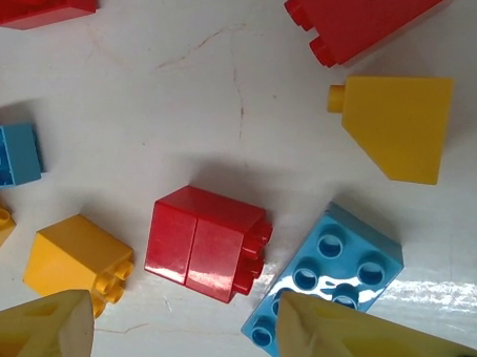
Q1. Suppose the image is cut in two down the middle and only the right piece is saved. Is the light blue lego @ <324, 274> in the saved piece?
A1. yes

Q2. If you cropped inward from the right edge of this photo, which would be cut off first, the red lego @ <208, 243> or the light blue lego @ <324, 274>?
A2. the light blue lego

